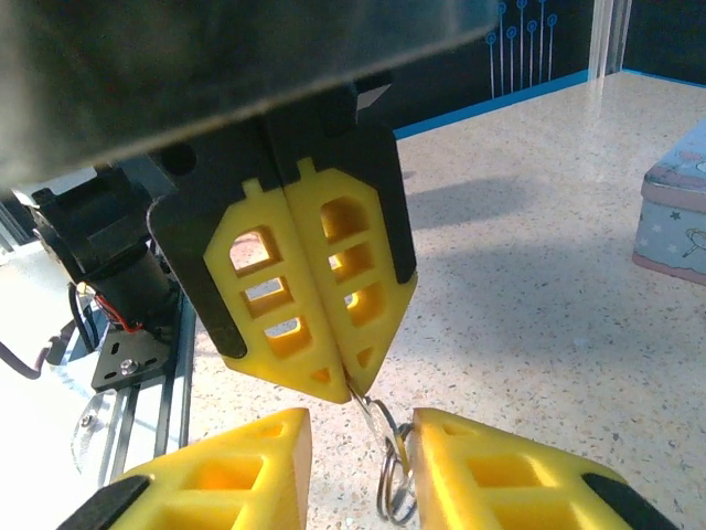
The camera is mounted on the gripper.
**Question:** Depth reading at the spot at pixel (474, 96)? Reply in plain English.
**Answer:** The camera is separated from the spot at pixel (474, 96) by 75 cm.

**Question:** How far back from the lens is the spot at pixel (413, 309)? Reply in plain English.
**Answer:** The estimated depth of the spot at pixel (413, 309) from the camera is 37 cm.

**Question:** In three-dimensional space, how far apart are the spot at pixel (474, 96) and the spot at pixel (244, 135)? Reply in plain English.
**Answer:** Measured in 3D, the distance from the spot at pixel (474, 96) to the spot at pixel (244, 135) is 76 cm.

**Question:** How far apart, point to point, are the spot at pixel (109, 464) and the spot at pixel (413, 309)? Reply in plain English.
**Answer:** The actual distance between the spot at pixel (109, 464) and the spot at pixel (413, 309) is close to 25 cm.

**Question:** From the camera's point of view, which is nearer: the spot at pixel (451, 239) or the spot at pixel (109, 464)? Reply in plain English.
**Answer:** Comparing the spot at pixel (451, 239) with the spot at pixel (109, 464), the nearer to the camera is the spot at pixel (109, 464).

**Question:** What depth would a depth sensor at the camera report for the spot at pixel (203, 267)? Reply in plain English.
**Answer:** Along the camera's viewing axis, the spot at pixel (203, 267) is 9 cm out.

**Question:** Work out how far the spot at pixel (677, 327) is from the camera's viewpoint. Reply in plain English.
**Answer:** The depth of the spot at pixel (677, 327) is 29 cm.

